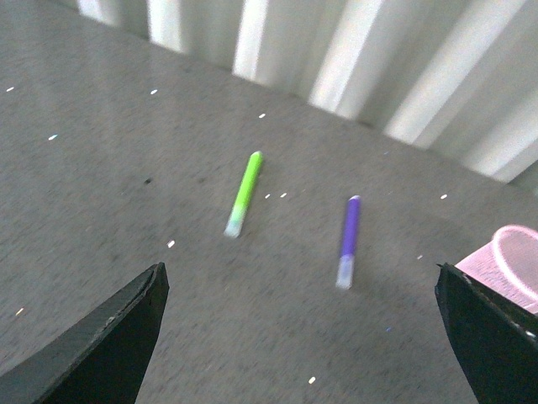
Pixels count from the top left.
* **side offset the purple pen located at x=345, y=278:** right: 8 cm
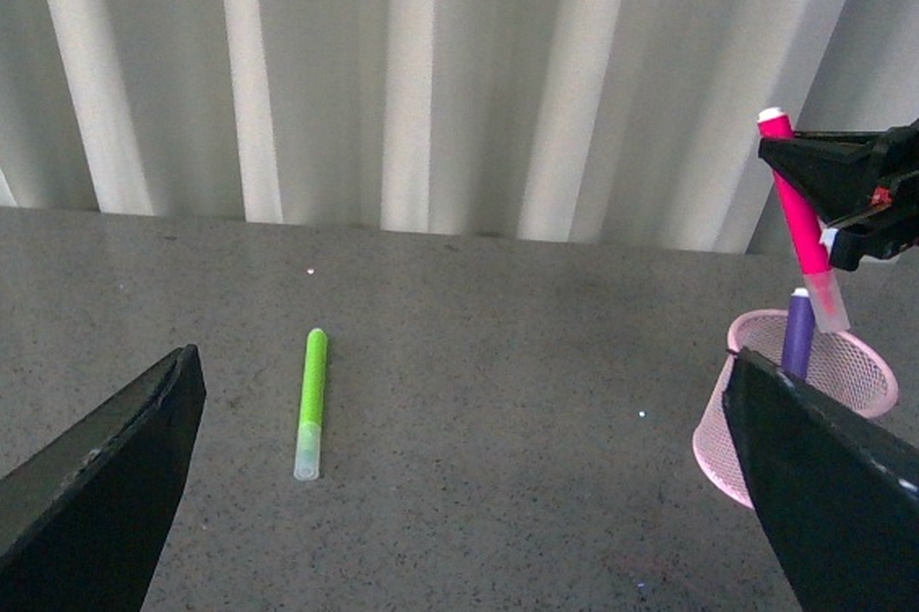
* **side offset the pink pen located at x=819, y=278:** right: 23 cm
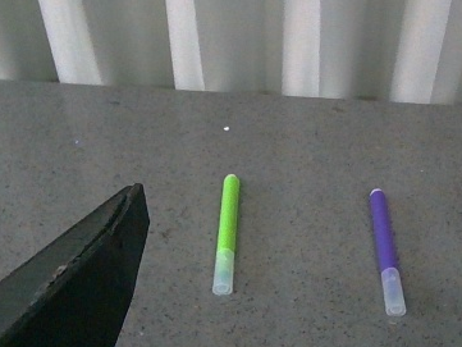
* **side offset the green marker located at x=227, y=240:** left: 7 cm
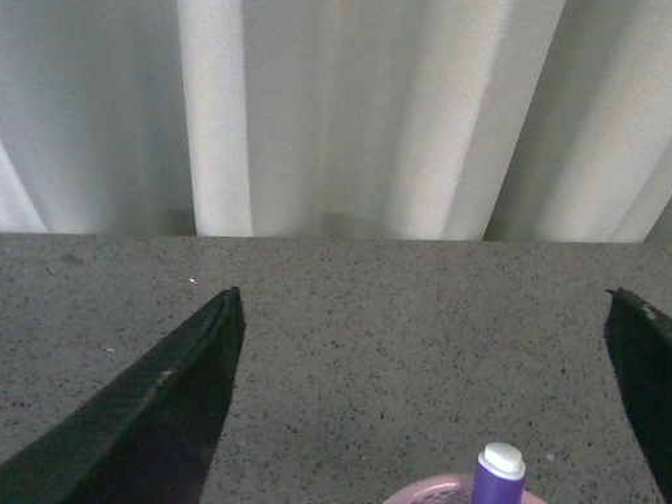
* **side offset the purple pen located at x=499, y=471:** right: 3 cm
